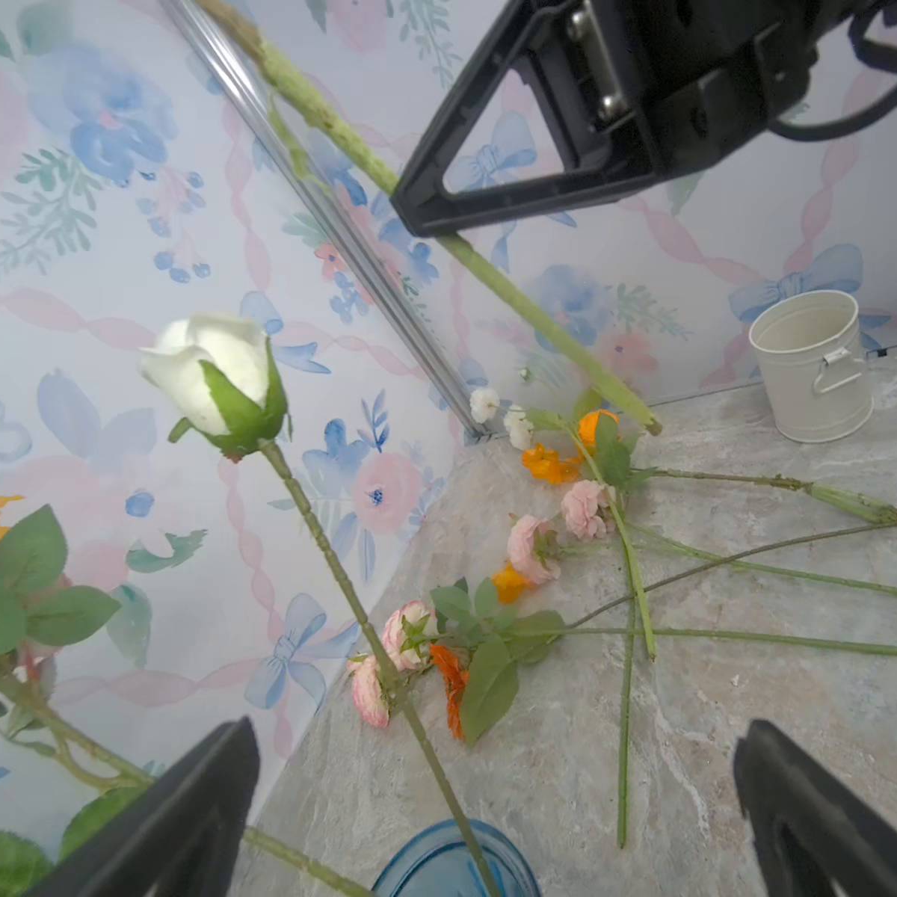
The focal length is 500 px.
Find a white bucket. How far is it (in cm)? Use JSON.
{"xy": [807, 328], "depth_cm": 53.2}
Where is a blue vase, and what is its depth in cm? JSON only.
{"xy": [418, 861], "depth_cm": 23.5}
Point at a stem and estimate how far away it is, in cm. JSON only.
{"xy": [269, 446], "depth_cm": 22.9}
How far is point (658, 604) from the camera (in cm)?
50.7
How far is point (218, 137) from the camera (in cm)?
70.6
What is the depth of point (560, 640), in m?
0.541
